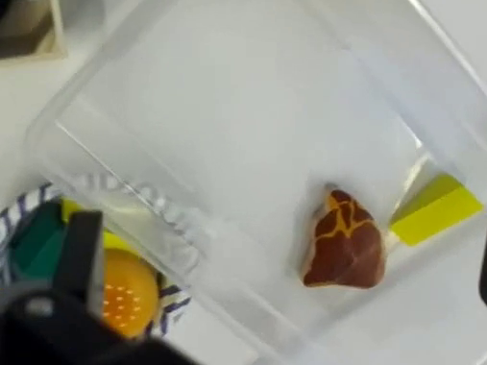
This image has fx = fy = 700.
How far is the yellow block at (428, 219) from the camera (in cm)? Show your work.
True size ≈ 5.9 cm
Edge pixels: (404, 241), (464, 188)
Apparent size = √((464 − 404)² + (241 − 188)²) = 80 px
Depth = focal length × true size / apparent size = 700 × 5.9 / 80 = 51.6 cm
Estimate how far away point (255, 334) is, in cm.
56.6
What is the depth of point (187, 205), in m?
0.512
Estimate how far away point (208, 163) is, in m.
0.502
